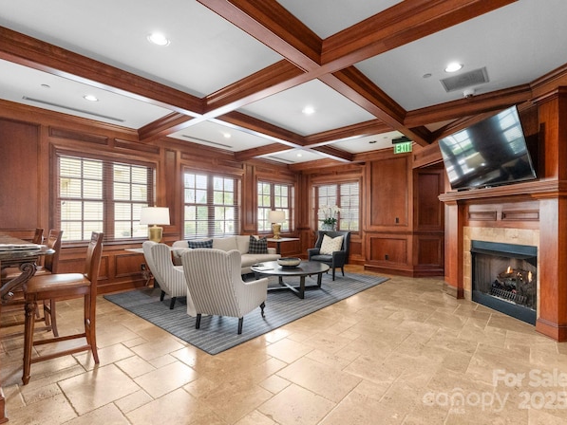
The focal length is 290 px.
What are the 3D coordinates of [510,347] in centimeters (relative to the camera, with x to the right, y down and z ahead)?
(217, 129, 279)

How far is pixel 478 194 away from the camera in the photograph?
3.91m

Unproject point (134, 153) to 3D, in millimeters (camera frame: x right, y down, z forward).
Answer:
(-2594, -1036, 5147)

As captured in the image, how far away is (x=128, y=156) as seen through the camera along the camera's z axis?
5.09m

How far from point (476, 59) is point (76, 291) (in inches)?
159

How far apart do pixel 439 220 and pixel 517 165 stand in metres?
3.23

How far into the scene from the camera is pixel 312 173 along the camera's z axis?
8.35 m

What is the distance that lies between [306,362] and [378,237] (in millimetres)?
4811

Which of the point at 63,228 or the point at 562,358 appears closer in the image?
the point at 562,358

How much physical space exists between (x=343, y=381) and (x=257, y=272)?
7.73ft

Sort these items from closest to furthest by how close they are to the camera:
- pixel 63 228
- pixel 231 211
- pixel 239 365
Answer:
1. pixel 239 365
2. pixel 63 228
3. pixel 231 211

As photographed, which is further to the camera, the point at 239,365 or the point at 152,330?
the point at 152,330

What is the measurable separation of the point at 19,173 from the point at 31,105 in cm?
93

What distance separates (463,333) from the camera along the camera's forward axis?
313 centimetres

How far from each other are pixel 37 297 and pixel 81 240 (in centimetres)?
273

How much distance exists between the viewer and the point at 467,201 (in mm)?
4437

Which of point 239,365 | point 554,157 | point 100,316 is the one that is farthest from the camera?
point 100,316

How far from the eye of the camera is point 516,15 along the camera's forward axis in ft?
6.93

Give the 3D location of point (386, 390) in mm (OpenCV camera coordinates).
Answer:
(733, 1271, 2092)

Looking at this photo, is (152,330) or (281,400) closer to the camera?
(281,400)

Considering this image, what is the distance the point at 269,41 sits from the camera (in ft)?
7.20

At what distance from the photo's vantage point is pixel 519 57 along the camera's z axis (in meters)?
2.67

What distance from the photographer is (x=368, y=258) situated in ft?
22.8
